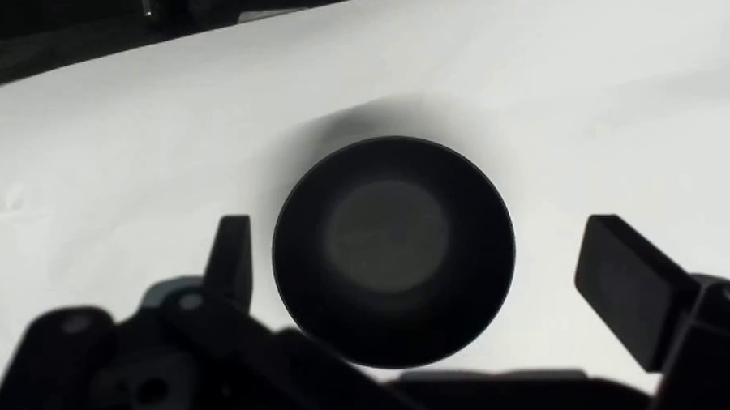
**Question:** From the viewpoint of this shot, is the surface at (384, 273) under 90 cm away? Format: JSON
**Answer:** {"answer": true}

**Question:** From the viewpoint of this shot, is the surface at (382, 32) under 110 cm away? Format: JSON
**Answer:** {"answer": true}

**Question:** From the viewpoint of this shot, is the surface at (79, 1) under 96 cm away? Format: JSON
**Answer:** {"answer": true}

**Question:** From the viewpoint of this shot, is the surface at (368, 52) under 110 cm away? Format: JSON
**Answer:** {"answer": true}

**Question:** From the viewpoint of this shot, is the surface at (182, 143) under 31 cm away? Format: JSON
**Answer:** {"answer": false}

**Question:** From the viewpoint of this shot, is the surface at (521, 262) under 80 cm away? Format: JSON
**Answer:** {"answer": true}

**Question:** Estimate depth: the surface at (556, 122). Answer in centimeters. Format: JSON
**Answer:** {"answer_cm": 47.8}

